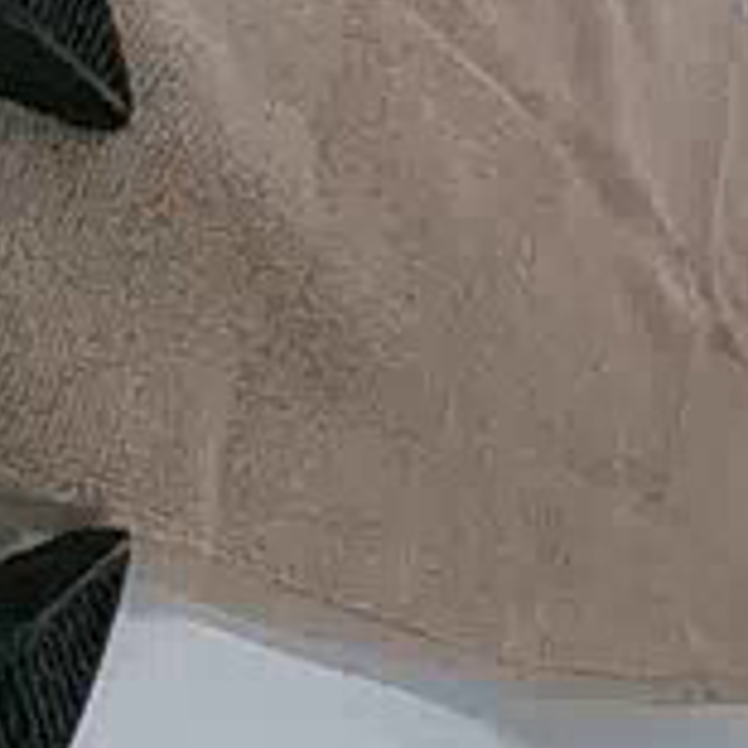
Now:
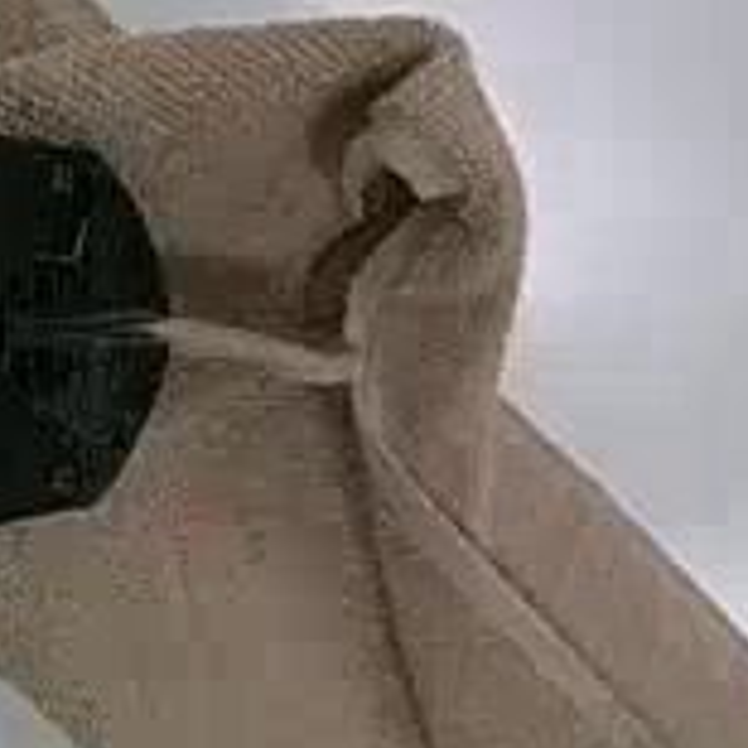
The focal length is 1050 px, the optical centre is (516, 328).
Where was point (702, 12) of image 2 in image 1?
out of view
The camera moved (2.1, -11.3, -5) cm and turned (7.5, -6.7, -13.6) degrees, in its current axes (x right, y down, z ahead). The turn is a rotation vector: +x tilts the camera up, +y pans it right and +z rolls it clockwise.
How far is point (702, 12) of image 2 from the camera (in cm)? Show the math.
Same point in image 1: out of view, so can't triangulate
Estimated depth ≈ 41.4 cm
